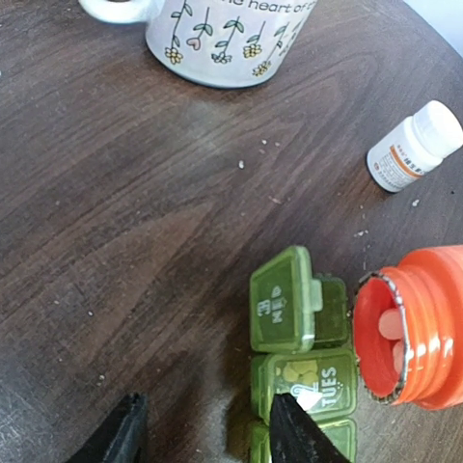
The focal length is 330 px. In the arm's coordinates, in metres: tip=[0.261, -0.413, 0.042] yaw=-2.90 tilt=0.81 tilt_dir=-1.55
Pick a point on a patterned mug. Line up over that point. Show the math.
Patterned mug: pixel (224, 43)
Spot straight below the gripper: (192, 398)
Error right in the picture ≈ 0.004 m
Error up in the picture ≈ 0.153 m
Picture right, in the arm's axes = (cos(yaw), sin(yaw)) = (cos(-2.90), sin(-2.90)) = (-0.971, -0.239)
Picture up, in the arm's axes = (-sin(yaw), cos(yaw)) = (0.239, -0.971)
Move = error right × picture right + error up × picture up = 0.004 × (-0.971, -0.239) + 0.153 × (0.239, -0.971) = (0.033, -0.150) m
Goal = tip + move = (0.261, -0.413) + (0.033, -0.150) = (0.294, -0.563) m
Length of the move = √(0.033² + (-0.150)²) = 0.154 m
Already lined up (within 0.02 m)? 0.154 ≥ 0.02, so no
